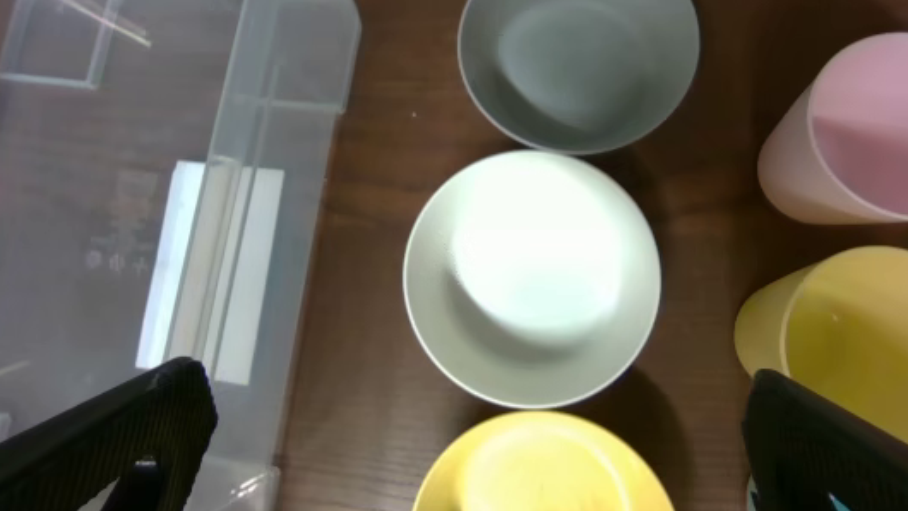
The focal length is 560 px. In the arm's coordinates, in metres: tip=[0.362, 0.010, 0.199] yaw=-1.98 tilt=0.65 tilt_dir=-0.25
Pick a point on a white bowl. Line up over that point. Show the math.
White bowl: pixel (533, 263)
Where the gripper would land: (517, 353)
Gap right in the image ≈ 0.009 m
Gap up in the image ≈ 0.047 m
Image right, in the arm's axes = (cos(yaw), sin(yaw)) = (cos(-1.98), sin(-1.98)) = (-0.398, -0.917)
Image up, in the arm's axes = (-sin(yaw), cos(yaw)) = (0.917, -0.398)
Move = gap right × image right + gap up × image up = 0.009 × (-0.398, -0.917) + 0.047 × (0.917, -0.398) = (0.040, -0.027) m
Goal = tip + move = (0.362, 0.010) + (0.040, -0.027) = (0.402, -0.017) m
Distance to move = √(0.040² + (-0.027)²) = 0.048 m
Already lined up (within 0.02 m)? 0.048 ≥ 0.02, so no
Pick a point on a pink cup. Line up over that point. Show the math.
Pink cup: pixel (891, 148)
Where the gripper would land: (517, 353)
Gap right in the image ≈ 0.185 m
Gap up in the image ≈ 0.100 m
Image right, in the arm's axes = (cos(yaw), sin(yaw)) = (cos(-1.98), sin(-1.98)) = (-0.398, -0.917)
Image up, in the arm's axes = (-sin(yaw), cos(yaw)) = (0.917, -0.398)
Move = gap right × image right + gap up × image up = 0.185 × (-0.398, -0.917) + 0.100 × (0.917, -0.398) = (0.018, -0.209) m
Goal = tip + move = (0.362, 0.010) + (0.018, -0.209) = (0.380, -0.199) m
Distance to move = √(0.018² + (-0.209)²) = 0.210 m
Already lined up (within 0.02 m)? 0.210 ≥ 0.02, so no
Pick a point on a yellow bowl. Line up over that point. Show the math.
Yellow bowl: pixel (537, 465)
Where the gripper would land: (517, 353)
Gap right in the image ≈ 0.009 m
Gap up in the image ≈ -0.056 m
Image right, in the arm's axes = (cos(yaw), sin(yaw)) = (cos(-1.98), sin(-1.98)) = (-0.398, -0.917)
Image up, in the arm's axes = (-sin(yaw), cos(yaw)) = (0.917, -0.398)
Move = gap right × image right + gap up × image up = 0.009 × (-0.398, -0.917) + (-0.056) × (0.917, -0.398) = (-0.055, 0.014) m
Goal = tip + move = (0.362, 0.010) + (-0.055, 0.014) = (0.307, 0.024) m
Distance to move = √((-0.055)² + 0.014²) = 0.057 m
Already lined up (within 0.02 m)? 0.057 ≥ 0.02, so no
